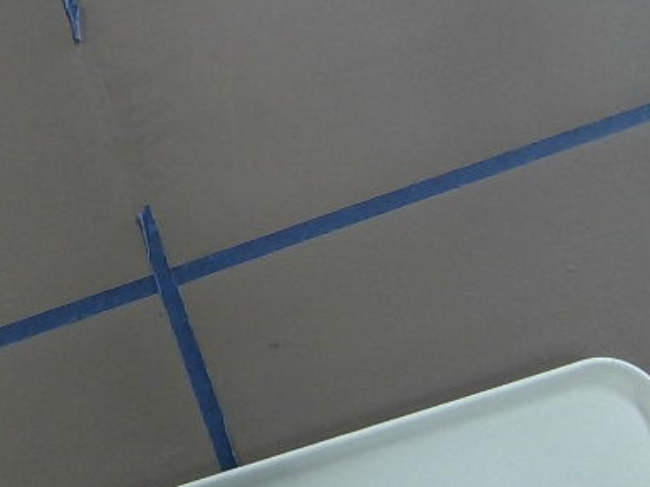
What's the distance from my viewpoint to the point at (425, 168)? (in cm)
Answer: about 43.7 cm
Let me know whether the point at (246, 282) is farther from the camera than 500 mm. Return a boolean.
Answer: false
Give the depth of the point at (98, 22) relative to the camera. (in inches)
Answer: about 16.9 in
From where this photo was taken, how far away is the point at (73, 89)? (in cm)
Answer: about 41.8 cm
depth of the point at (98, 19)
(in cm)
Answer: about 43.1 cm
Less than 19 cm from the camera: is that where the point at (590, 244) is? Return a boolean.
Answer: false
